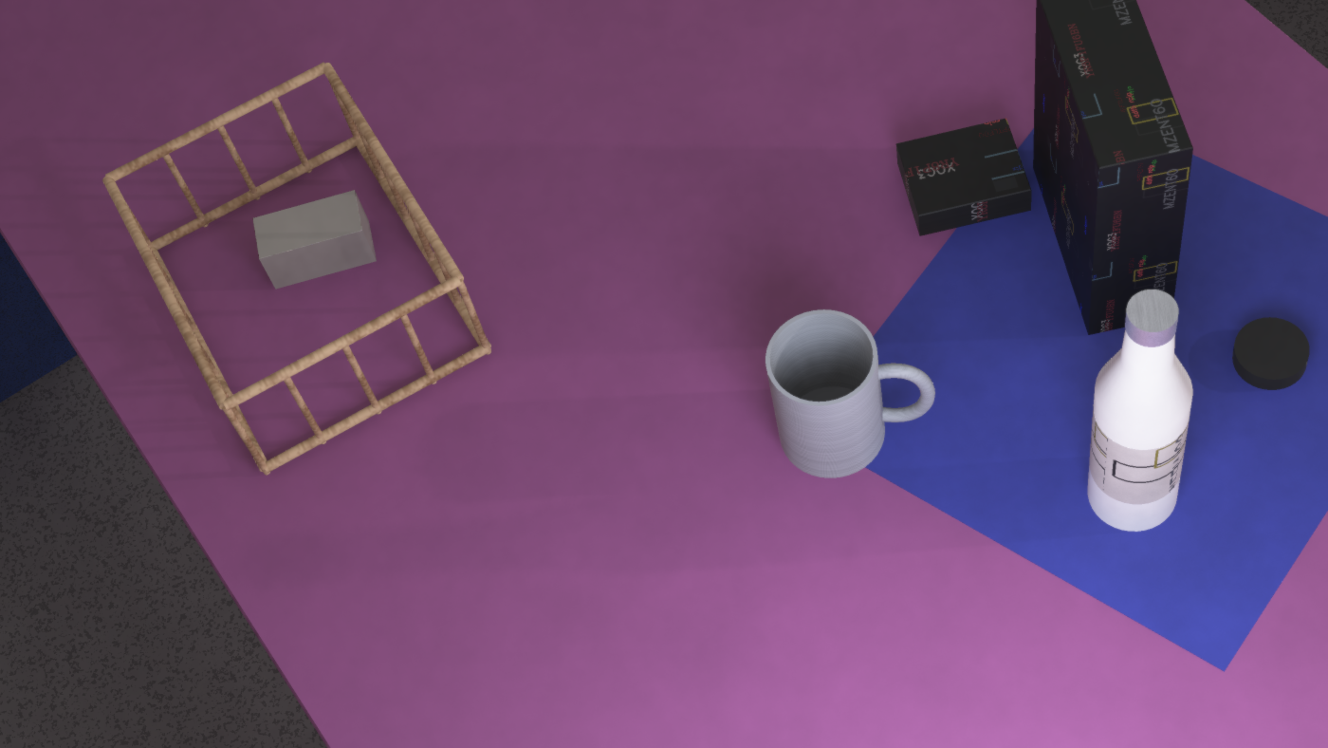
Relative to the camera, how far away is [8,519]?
2438 mm

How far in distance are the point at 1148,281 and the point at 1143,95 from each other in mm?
154

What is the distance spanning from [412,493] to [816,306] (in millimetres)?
326

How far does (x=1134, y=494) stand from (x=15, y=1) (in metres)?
1.060

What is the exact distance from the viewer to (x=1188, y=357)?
1467mm

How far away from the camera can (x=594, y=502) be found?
147.5cm

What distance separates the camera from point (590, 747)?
4.529 ft

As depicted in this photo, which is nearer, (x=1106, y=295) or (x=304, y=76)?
(x=1106, y=295)

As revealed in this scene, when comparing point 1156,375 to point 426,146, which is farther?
point 426,146

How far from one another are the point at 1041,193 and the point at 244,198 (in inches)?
24.51

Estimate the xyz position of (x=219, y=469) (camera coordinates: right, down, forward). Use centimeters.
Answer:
(-32.8, 7.0, 153.3)

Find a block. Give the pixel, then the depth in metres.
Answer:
[314,239], 1.576 metres

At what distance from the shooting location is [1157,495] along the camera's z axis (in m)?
1.363

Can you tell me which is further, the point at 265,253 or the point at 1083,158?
the point at 265,253

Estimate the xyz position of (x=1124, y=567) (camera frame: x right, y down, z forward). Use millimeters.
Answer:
(309, 129, 1392)

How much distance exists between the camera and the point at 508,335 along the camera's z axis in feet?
5.111

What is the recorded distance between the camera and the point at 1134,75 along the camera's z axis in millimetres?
1349

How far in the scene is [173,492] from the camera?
152.9 cm

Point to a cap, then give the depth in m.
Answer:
(1270,353), 1.442 m
